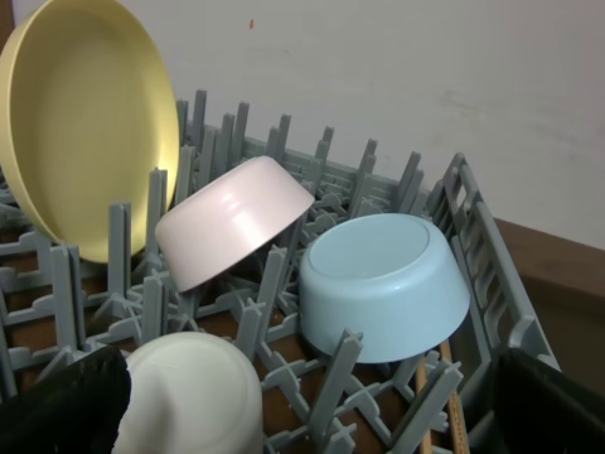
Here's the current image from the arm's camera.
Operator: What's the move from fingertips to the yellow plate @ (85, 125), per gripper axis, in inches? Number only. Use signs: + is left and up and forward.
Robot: [+6.3, +0.4, +9.0]
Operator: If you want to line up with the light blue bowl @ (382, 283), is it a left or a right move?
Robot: right
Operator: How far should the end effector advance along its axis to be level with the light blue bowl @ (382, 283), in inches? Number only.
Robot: 5.1
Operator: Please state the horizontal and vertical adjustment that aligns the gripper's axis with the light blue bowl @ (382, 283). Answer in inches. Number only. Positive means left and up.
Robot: [-1.8, -2.4]
